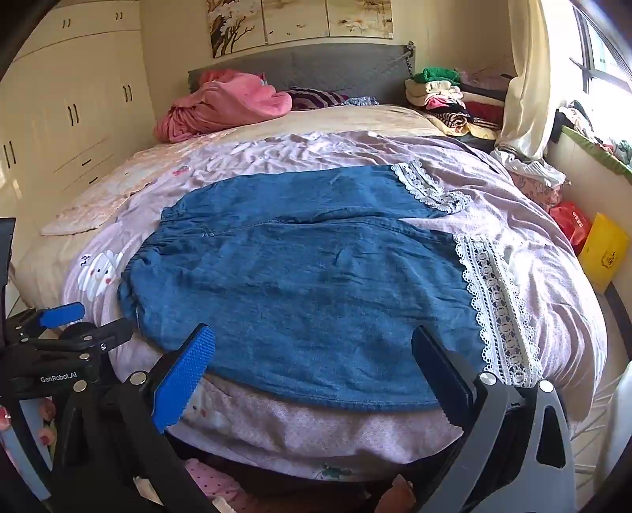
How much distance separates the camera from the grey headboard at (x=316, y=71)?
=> 166.0 cm
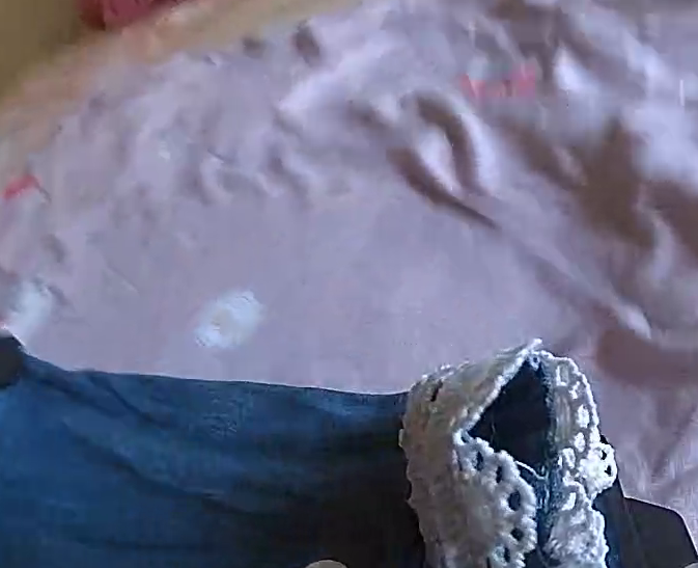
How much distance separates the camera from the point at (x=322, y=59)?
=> 54.7 cm
